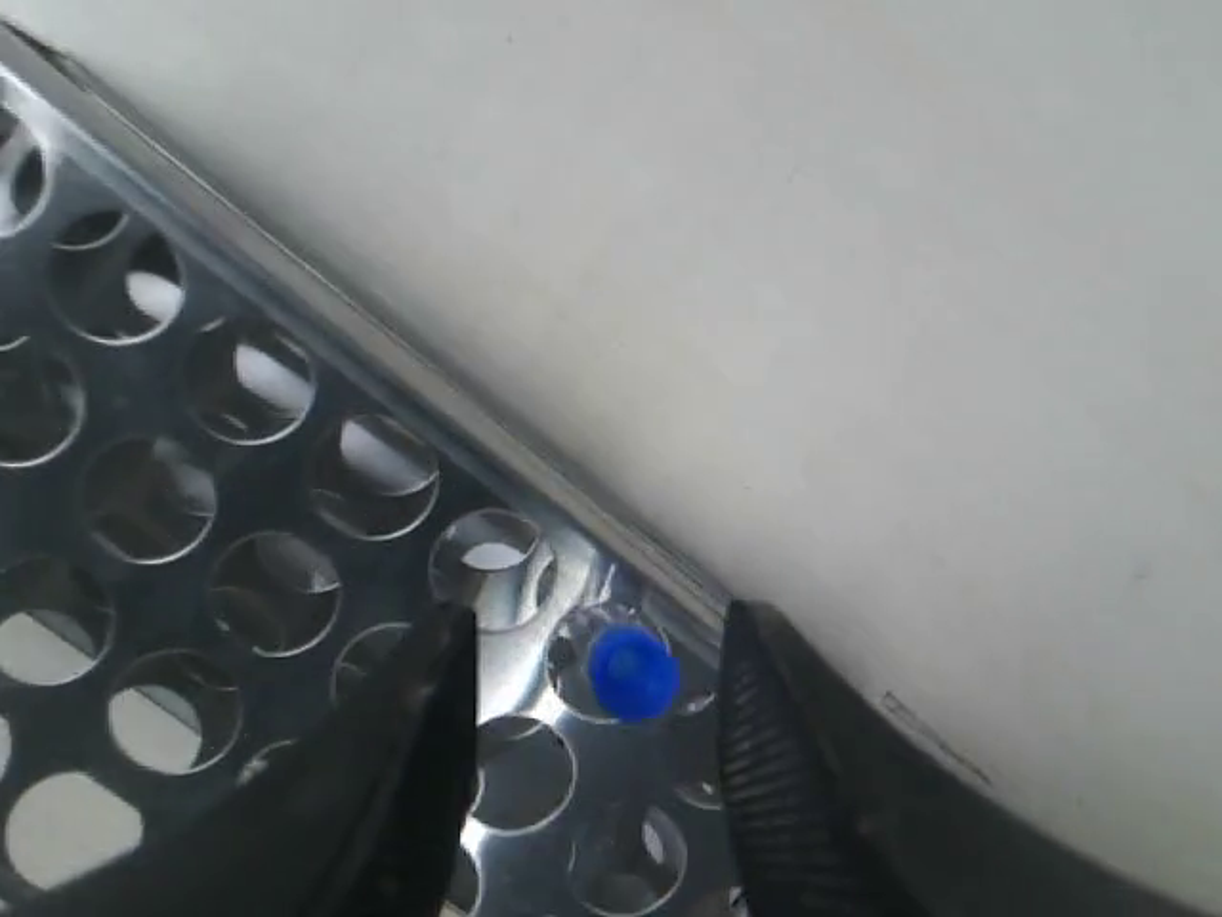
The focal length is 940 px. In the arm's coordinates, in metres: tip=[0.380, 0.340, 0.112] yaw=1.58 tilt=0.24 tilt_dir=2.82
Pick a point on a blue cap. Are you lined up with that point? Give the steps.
Blue cap: at (631, 667)
Spot straight below the gripper: (595, 630)
Offset right in the image: about 0.005 m
Offset up in the image: about -0.005 m
Image right, in the arm's axes = (cos(yaw), sin(yaw)) = (cos(1.58), sin(1.58)) = (-0.009, 1.000)
Image up, in the arm's axes = (-sin(yaw), cos(yaw)) = (-1.000, -0.009)
Move = offset right * image right + offset up * image up = 0.005 * (-0.009, 1.000) + (-0.005) * (-1.000, -0.009) = (0.005, 0.005) m
Goal = tip + move = (0.380, 0.340) + (0.005, 0.005) = (0.385, 0.345) m
Distance to move = sqrt(0.005^2 + 0.005^2) = 0.007 m
Lined up (within 0.02 m)? 0.007 < 0.02, so yes
